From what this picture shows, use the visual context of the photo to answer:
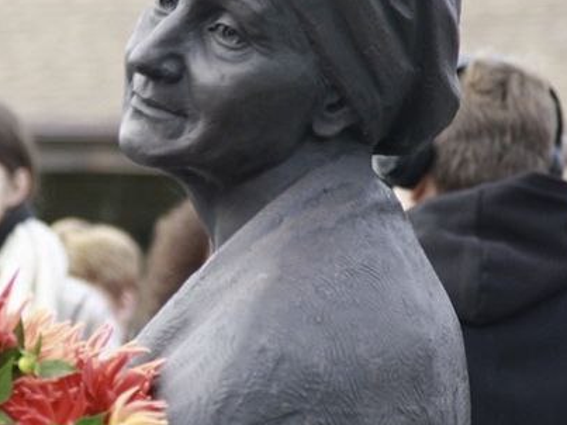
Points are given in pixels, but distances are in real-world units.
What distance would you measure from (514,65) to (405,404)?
3798mm

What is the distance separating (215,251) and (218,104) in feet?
0.98

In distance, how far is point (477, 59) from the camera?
866 cm

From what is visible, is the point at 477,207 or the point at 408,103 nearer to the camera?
the point at 408,103

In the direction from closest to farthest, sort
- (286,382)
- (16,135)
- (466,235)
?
1. (286,382)
2. (466,235)
3. (16,135)

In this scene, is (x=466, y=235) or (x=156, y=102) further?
(x=466, y=235)

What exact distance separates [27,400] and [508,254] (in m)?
3.44

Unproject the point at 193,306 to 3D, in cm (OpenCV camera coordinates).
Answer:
(-10, 11, 500)

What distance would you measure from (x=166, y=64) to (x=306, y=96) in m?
0.16

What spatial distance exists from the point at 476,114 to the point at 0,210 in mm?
2410

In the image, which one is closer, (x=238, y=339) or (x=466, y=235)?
(x=238, y=339)

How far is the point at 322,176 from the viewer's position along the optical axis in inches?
199

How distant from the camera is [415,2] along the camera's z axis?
499cm

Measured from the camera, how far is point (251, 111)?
16.2ft

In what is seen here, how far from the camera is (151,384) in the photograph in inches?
190

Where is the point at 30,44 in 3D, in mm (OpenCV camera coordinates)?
(-1982, -1316, 33659)

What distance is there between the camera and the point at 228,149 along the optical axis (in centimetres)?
498

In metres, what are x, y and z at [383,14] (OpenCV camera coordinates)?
(0.11, -0.23, 4.94)

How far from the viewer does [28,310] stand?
16.1ft

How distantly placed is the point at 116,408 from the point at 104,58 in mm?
28104

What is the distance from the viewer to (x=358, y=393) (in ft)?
15.5

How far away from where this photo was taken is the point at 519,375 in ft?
26.9

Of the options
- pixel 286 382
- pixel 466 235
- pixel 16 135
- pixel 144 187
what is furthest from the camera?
pixel 144 187
